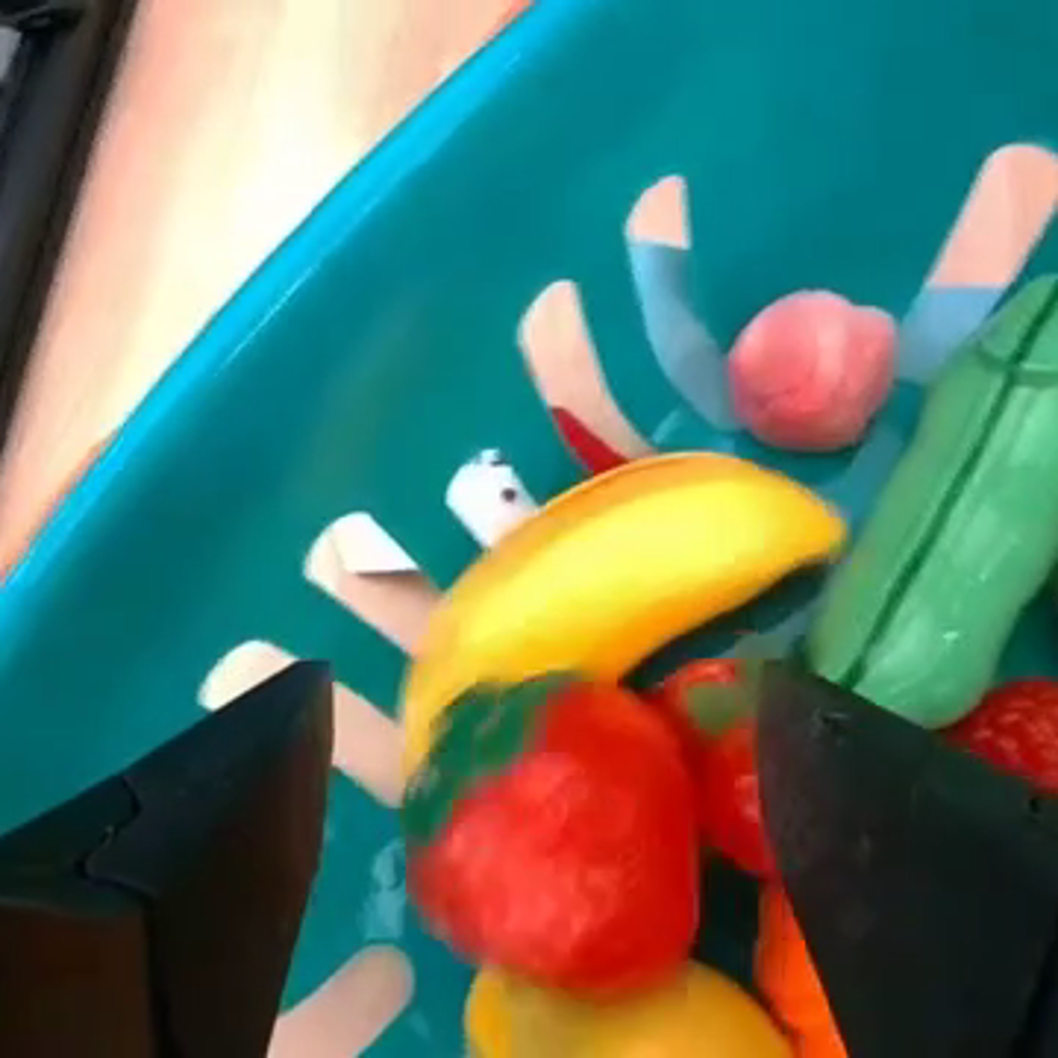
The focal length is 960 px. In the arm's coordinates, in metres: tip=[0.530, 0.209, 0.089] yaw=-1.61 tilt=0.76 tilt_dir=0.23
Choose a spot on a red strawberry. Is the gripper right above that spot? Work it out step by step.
Red strawberry: at (1030, 733)
Spot straight below the gripper: (591, 757)
Offset right in the image ~ 0.070 m
Offset up in the image ~ 0.006 m
Image right, in the arm's axes = (cos(yaw), sin(yaw)) = (cos(-1.61), sin(-1.61)) = (-0.039, -0.999)
Image up, in the arm's axes = (-sin(yaw), cos(yaw)) = (0.999, -0.039)
Move = offset right * image right + offset up * image up = 0.070 * (-0.039, -0.999) + 0.006 * (0.999, -0.039) = (0.003, -0.070) m
New position = tip + move = (0.530, 0.209) + (0.003, -0.070) = (0.533, 0.139) m
Length of the move = sqrt(0.003**2 + (-0.070)**2) = 0.070 m
Lined up (within 0.02 m)? 0.070 >= 0.02, so no
